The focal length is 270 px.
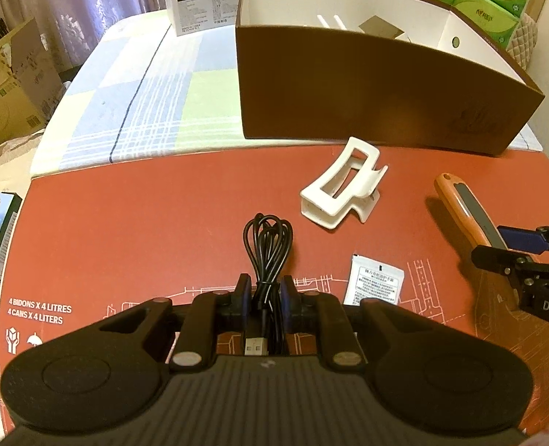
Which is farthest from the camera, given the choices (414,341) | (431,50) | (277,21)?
(277,21)

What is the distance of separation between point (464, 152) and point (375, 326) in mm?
305

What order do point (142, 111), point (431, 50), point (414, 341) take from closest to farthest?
1. point (414, 341)
2. point (431, 50)
3. point (142, 111)

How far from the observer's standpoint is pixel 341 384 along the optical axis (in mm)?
53

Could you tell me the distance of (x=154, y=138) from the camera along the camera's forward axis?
0.839 ft

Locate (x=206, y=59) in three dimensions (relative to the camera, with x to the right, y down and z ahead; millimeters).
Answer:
(-95, -229, 326)

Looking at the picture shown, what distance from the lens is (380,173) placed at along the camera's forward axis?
20.2 centimetres

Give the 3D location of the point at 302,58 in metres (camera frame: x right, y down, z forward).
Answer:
(0.022, -0.120, 0.175)

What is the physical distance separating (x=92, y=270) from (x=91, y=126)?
186 mm

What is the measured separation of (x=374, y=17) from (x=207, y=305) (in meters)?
0.429

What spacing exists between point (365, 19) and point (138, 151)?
389mm

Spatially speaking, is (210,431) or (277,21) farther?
(277,21)

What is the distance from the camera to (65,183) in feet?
0.756

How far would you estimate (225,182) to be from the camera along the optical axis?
0.776 feet

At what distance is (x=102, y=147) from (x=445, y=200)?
34.1 centimetres

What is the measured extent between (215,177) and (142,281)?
0.110 m

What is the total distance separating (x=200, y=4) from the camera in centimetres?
32.3

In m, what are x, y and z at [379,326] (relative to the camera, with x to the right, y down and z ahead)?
(0.033, 0.032, 0.076)

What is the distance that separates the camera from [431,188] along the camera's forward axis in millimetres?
244

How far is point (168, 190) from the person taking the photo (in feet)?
0.758

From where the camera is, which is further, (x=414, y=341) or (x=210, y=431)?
(x=414, y=341)

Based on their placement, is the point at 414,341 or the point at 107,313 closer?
the point at 414,341

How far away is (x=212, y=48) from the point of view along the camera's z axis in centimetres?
34.0
